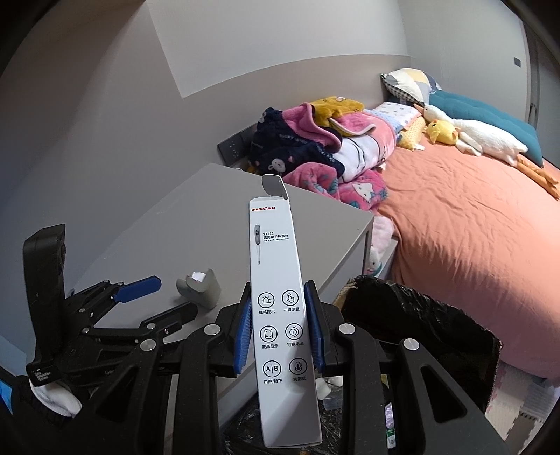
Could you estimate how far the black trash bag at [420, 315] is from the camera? 0.287 m.
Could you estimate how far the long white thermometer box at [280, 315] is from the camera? 0.096 m.
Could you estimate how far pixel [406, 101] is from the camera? 1.165 m.
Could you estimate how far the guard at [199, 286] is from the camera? 0.231 m.
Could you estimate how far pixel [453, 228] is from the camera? 0.560 m.
